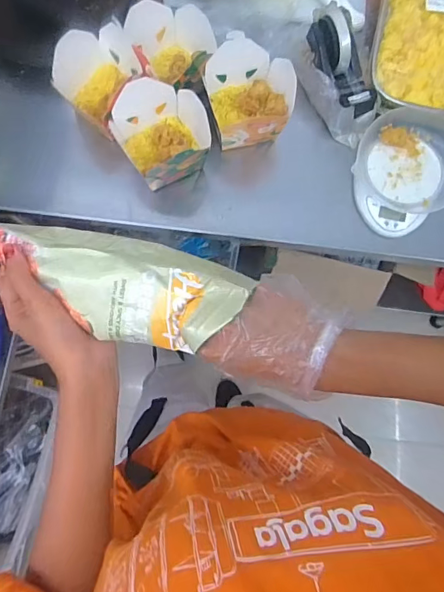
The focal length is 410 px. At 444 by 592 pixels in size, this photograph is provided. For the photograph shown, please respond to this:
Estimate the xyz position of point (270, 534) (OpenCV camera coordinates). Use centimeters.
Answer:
(2.8, 14.2, 27.8)

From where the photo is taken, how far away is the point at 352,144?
0.624 m

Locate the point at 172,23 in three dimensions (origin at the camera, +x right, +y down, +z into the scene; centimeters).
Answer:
(-7.9, -43.2, 59.3)

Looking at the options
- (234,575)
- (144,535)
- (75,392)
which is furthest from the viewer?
(75,392)

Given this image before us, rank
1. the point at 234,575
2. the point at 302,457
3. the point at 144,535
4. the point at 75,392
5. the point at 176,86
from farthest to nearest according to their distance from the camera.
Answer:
the point at 176,86 > the point at 302,457 > the point at 75,392 > the point at 144,535 > the point at 234,575

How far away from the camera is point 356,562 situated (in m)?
0.260

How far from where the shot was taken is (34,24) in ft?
2.020

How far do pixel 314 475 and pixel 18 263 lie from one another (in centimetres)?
27.3

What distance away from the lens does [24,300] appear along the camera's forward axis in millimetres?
312

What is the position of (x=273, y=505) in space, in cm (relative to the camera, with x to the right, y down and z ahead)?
(3.3, 13.5, 29.9)

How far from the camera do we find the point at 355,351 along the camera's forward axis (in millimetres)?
306

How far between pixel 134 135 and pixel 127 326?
15.30 inches

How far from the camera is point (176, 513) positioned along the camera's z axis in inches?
11.57

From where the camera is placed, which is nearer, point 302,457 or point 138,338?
point 138,338

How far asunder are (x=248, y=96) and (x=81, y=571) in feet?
1.955

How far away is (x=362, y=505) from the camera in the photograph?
0.285 meters

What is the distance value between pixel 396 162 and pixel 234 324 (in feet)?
1.487

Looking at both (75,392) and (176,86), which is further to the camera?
(176,86)

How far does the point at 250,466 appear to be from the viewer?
0.393 metres

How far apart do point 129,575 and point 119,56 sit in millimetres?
644

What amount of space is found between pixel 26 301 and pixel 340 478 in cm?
26.2

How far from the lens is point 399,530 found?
10.73 inches

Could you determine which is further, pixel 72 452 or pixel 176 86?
pixel 176 86
